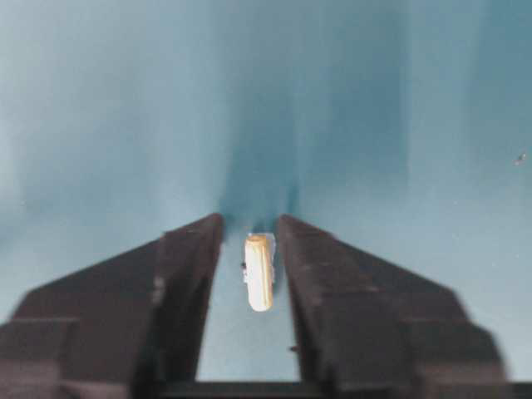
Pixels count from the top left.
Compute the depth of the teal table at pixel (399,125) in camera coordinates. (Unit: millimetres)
Approx. 142 mm
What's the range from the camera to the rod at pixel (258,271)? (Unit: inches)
Approx. 5.6 in
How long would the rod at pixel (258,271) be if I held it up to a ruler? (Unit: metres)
Approx. 0.022 m
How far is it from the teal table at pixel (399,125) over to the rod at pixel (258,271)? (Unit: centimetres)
Approx. 5.3 cm
